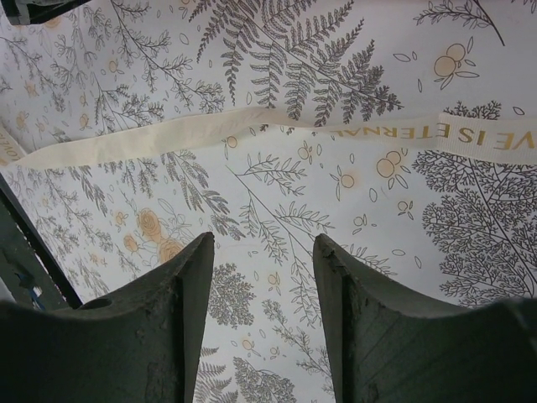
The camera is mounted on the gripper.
> How far left or right should I steer the arm to line up with the cream gold-lettered ribbon seen at (502, 142)? Roughly is fine. Write numbers in words.
Right by twelve centimetres.
> Along the line the hand is pointing, how far ahead of the fingertips does the cream gold-lettered ribbon seen at (502, 142) lie? Roughly is fine. Write numbers in words.
Four centimetres.
